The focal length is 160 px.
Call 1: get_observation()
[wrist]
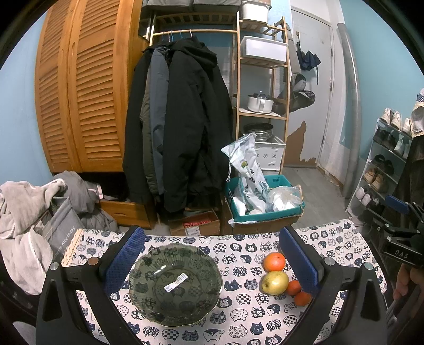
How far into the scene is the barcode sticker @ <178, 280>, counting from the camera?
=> about 38.6 centimetres
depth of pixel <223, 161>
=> about 71.0 centimetres
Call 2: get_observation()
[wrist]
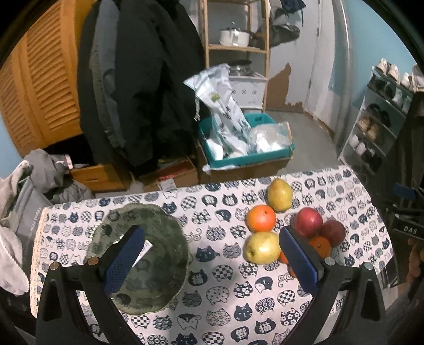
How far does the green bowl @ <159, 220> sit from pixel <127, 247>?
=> about 27.2 centimetres
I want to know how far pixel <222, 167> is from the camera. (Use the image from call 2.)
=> about 55.3 centimetres
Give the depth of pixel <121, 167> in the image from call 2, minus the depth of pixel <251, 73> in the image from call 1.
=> -12.0 centimetres
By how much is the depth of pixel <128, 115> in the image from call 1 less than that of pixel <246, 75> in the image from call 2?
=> 14.3 centimetres
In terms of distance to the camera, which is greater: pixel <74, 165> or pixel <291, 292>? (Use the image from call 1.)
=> pixel <74, 165>
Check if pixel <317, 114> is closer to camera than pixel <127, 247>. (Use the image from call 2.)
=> no
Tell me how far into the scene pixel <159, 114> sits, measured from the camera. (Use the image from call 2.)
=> about 57.0 centimetres
